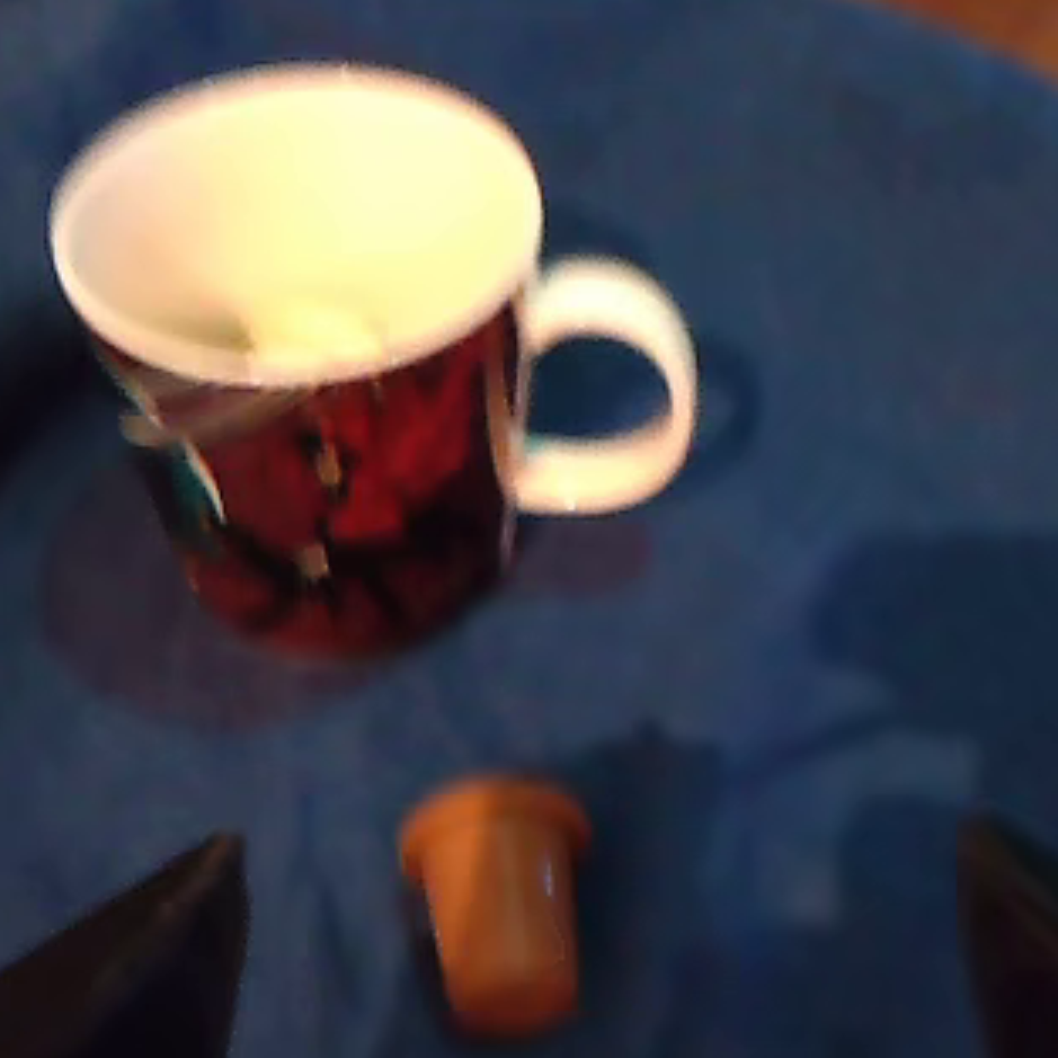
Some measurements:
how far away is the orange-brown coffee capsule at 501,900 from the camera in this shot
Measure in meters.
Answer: 0.228 metres
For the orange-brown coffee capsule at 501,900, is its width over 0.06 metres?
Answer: No
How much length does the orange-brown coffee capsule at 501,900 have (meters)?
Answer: 0.039 metres
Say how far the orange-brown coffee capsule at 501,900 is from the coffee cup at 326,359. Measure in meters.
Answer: 0.086 metres
